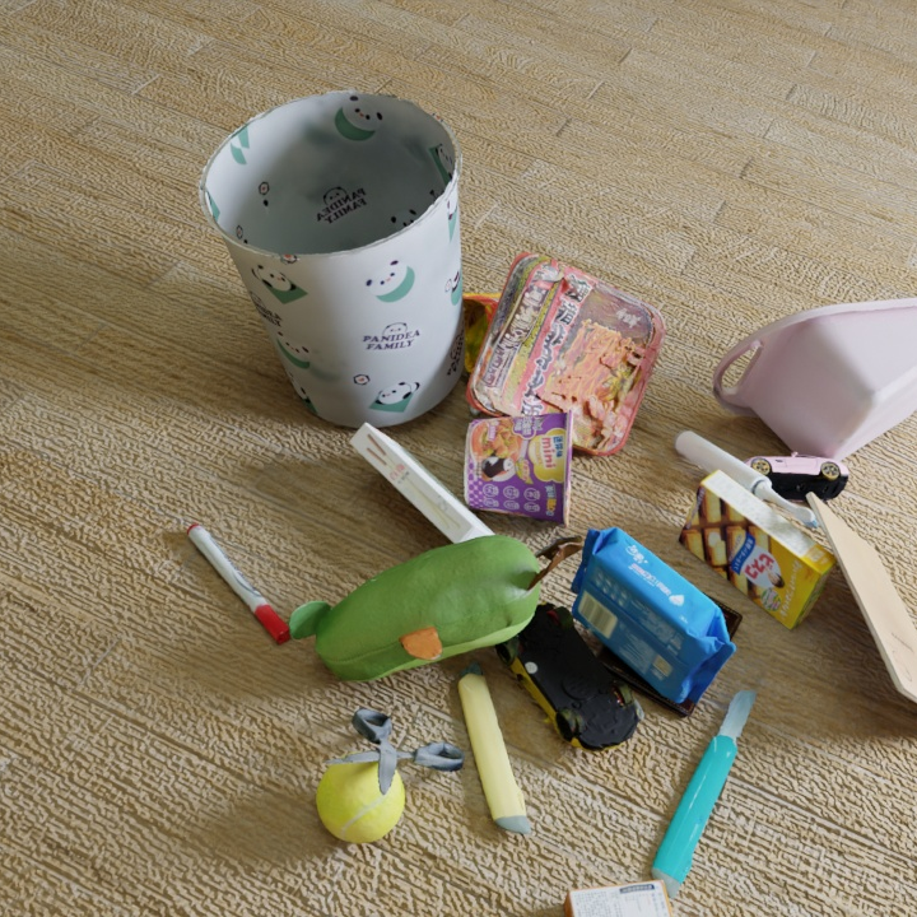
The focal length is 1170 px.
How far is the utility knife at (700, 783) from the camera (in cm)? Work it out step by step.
Edges: (745, 690), (665, 888)
Physical size across the line of sight ≈ 17.4 cm
Size in the image = √((745 − 665)² + (888 − 690)²) = 214 px
Depth = focal length × physical size / size in the image = 1170 × 17.4 / 214 = 95.1 cm
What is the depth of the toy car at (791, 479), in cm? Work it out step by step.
Edges: (746, 463), (849, 475)
Physical size across the line of sight ≈ 10.4 cm
Size in the image = √((849 − 746)² + (475 − 463)²) = 104 px
Depth = focal length × physical size / size in the image = 1170 × 10.4 / 104 = 117.0 cm
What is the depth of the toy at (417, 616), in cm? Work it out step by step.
Edges: (289, 630), (581, 546)
Physical size across the line of sight ≈ 24.8 cm
Size in the image = √((581 − 289)² + (630 − 546)²) = 304 px
Depth = focal length × physical size / size in the image = 1170 × 24.8 / 304 = 95.4 cm
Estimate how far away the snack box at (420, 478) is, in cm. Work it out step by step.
Edges: (358, 428), (475, 538)
Physical size across the line of sight ≈ 14.7 cm
Size in the image = √((475 − 358)² + (538 − 428)²) = 161 px
Depth = focal length × physical size / size in the image = 1170 × 14.7 / 161 = 106.8 cm
